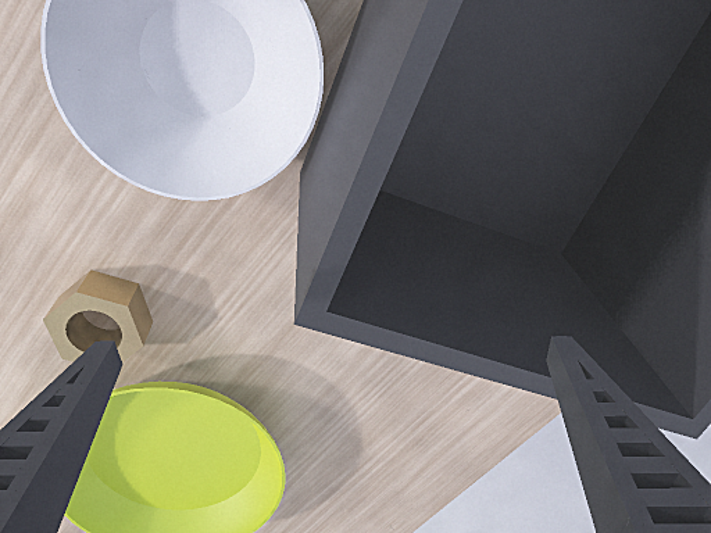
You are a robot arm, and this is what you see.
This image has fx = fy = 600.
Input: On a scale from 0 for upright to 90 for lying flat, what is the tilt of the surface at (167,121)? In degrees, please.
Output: around 47°
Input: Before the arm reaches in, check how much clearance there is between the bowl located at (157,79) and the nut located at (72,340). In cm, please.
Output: around 6.1 cm
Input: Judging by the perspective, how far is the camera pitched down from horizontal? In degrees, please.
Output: around 61°
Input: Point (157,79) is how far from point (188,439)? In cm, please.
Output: around 19.1 cm
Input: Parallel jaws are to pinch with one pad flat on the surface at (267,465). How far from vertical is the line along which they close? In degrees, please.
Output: around 51°
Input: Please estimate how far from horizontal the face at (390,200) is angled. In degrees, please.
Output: around 89°
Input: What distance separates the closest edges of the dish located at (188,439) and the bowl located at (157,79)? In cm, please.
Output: around 9.9 cm
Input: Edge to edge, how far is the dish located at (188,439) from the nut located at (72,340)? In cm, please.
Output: around 1.0 cm
